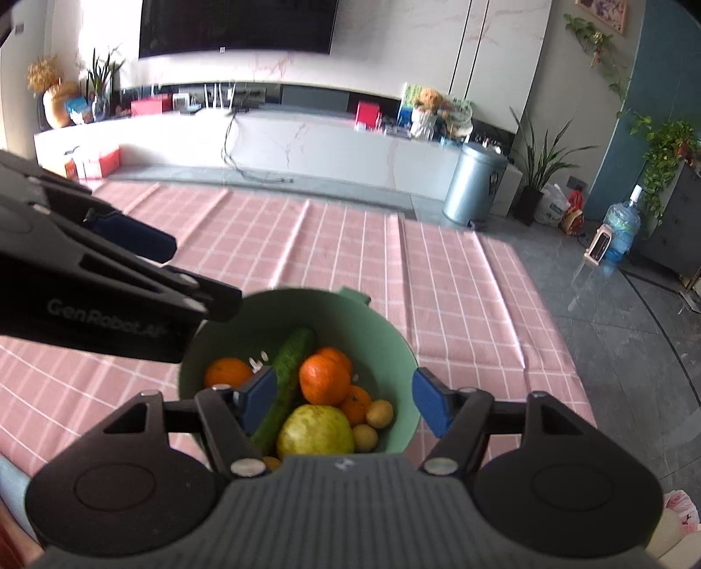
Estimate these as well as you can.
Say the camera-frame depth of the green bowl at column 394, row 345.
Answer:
Roughly 29.5 centimetres.
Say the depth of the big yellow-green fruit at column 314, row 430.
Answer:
Roughly 23.2 centimetres.
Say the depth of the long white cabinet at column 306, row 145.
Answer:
Roughly 160.9 centimetres.
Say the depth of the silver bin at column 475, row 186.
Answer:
Roughly 145.7 centimetres.
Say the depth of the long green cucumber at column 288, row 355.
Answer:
Roughly 29.3 centimetres.
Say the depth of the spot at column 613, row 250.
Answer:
Roughly 167.7 centimetres.
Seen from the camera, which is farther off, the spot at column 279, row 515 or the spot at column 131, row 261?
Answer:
The spot at column 131, row 261.
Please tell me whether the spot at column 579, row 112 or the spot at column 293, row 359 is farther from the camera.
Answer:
The spot at column 579, row 112.
